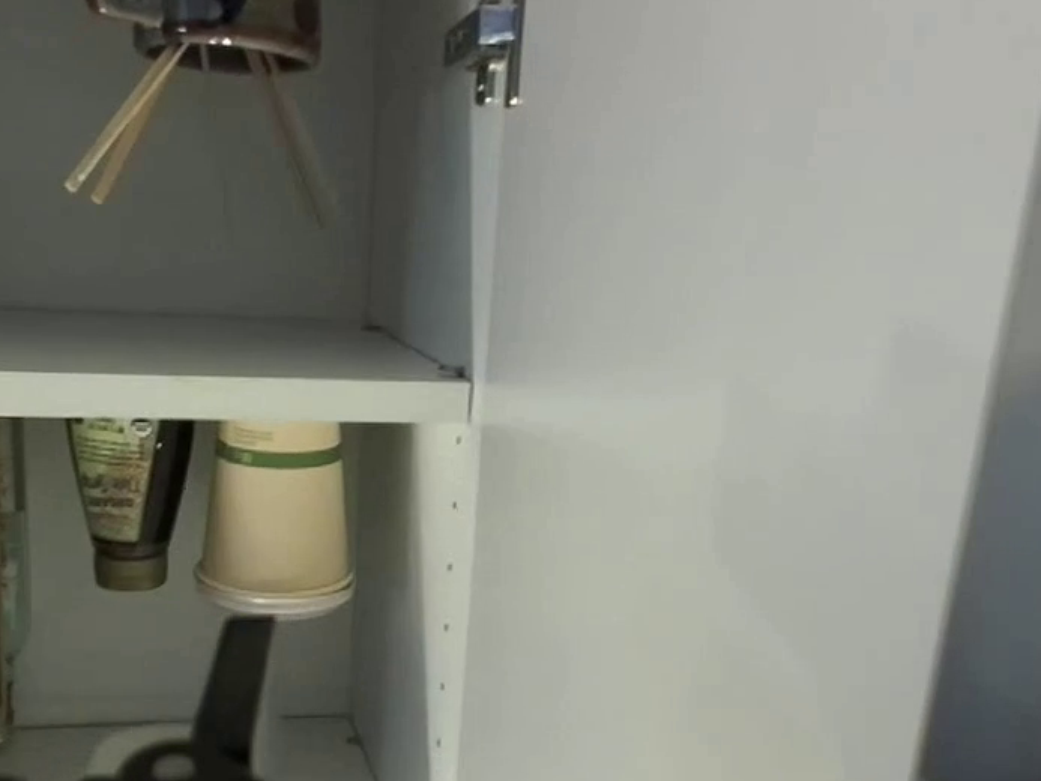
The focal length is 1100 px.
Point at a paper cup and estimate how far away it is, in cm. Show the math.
Position in the image: (278, 518)
Opposite edges: (207, 518), (347, 521)
Apparent size = sqrt((347 - 207)**2 + (521 - 518)**2) = 140 px
Physical size ~ 7.5 cm
Depth = focal length * physical size / apparent size = 1100 * 7.5 / 140 = 58.9 cm
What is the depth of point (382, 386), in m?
0.49
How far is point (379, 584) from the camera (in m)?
0.69
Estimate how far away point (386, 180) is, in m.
0.67
